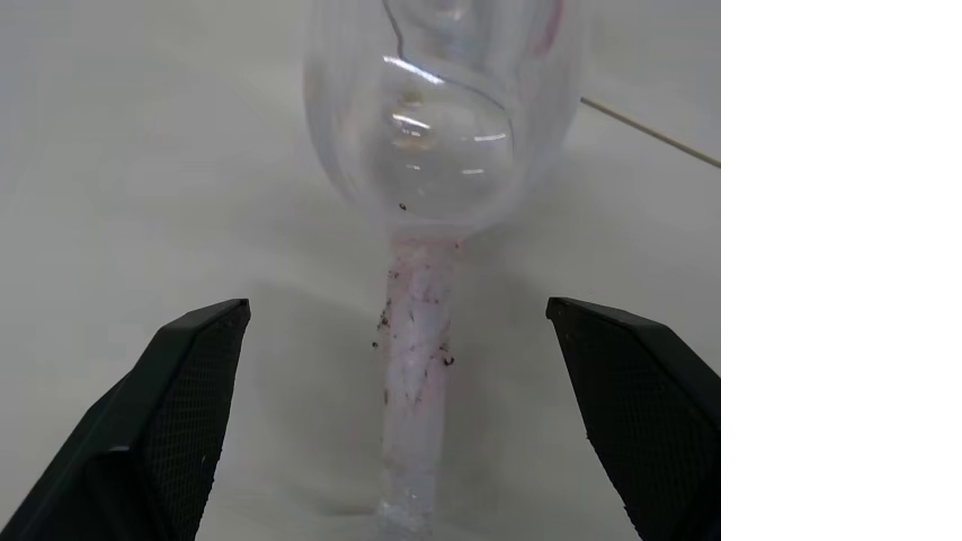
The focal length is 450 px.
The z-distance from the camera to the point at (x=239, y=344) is 3.8 inches.
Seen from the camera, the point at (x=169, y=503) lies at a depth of 2.4 inches.
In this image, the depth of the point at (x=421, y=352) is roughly 3.6 inches.
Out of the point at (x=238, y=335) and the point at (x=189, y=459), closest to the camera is the point at (x=189, y=459).
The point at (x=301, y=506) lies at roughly 3.5 inches from the camera.
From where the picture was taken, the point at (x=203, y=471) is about 2.9 inches away.
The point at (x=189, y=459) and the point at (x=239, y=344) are 1.3 inches apart.
